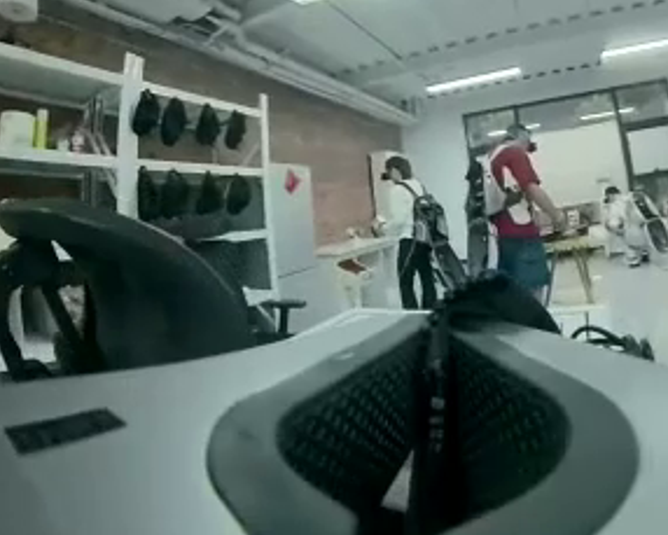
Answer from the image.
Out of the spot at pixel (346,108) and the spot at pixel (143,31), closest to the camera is the spot at pixel (143,31).
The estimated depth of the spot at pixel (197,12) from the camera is 2.2 m.
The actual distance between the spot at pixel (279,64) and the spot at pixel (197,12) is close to 1.0 m.
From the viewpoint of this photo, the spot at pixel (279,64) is 3.0 m away.
